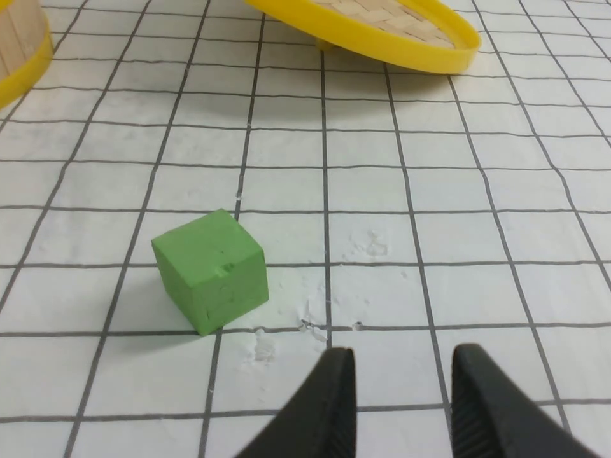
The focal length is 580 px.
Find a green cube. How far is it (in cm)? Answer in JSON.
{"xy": [210, 258], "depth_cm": 23.7}
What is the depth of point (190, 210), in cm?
30.8
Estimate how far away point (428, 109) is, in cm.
40.2
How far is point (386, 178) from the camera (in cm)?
34.3
